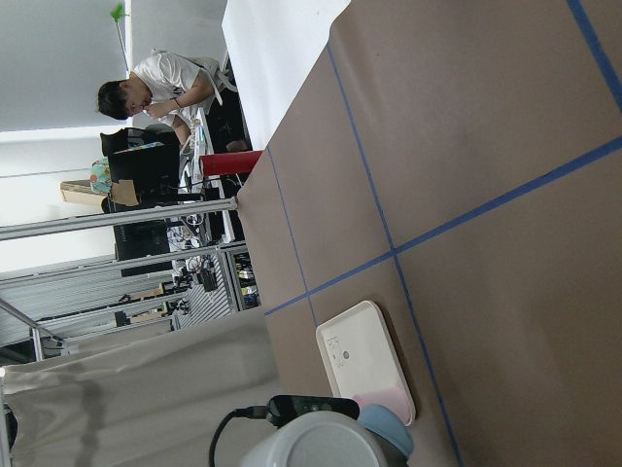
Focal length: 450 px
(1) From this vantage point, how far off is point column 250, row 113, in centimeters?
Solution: 154.5cm.
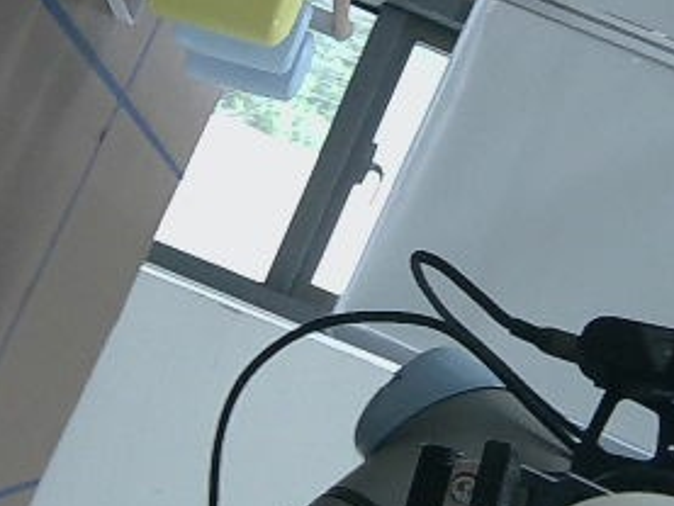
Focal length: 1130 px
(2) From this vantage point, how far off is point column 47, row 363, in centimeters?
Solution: 117.7cm.
